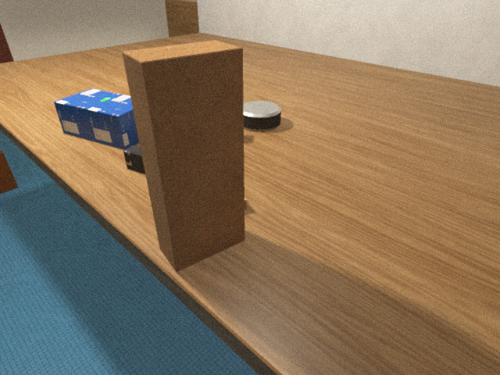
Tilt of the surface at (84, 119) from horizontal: 90°
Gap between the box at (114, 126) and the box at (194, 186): 26.7 cm
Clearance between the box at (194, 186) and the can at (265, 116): 27.7 cm
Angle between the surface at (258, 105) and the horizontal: 0°
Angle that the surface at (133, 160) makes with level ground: 90°
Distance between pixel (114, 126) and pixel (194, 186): 32.8 cm
